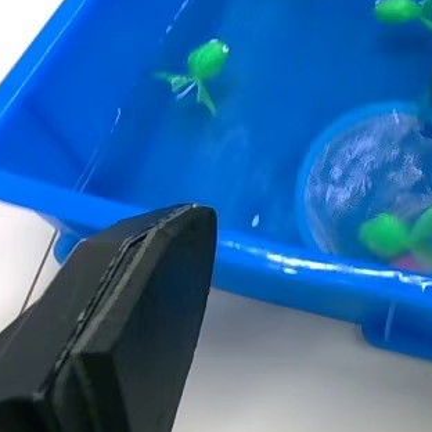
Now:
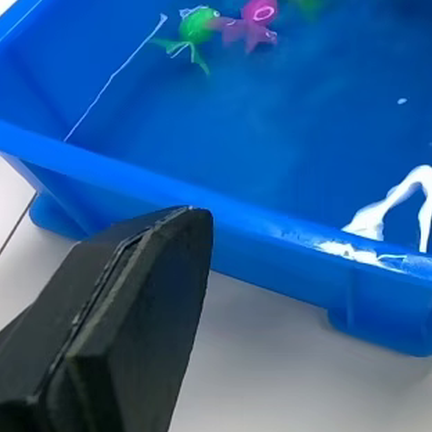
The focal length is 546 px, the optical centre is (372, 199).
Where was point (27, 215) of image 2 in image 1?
[50, 253]
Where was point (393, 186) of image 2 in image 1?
moved
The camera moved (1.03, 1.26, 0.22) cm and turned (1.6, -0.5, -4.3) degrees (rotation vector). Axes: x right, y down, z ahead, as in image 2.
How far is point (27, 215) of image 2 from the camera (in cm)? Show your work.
Match in image 1: (50, 253)
Lens distortion: small
With the camera's turn undone = (50, 253) rotated by (-1.6, 0.5, 4.3) degrees = (52, 244)
Parallax in y = 244 - 215 = 29 px
Pixels from centre = 244 - 199 = 45 px
Depth = (focal length * move down - pixels from centre * move ahead) / parallax = (546 * 1.26 - 45 * 0.22) / 29 = (687.96 - 9.9) / 29 = 678.06 / 29 = 23.4 cm
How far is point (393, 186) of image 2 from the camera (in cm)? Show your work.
Match in image 1: it moved, so can't triangulate
Estimated depth ~ 23.9 cm
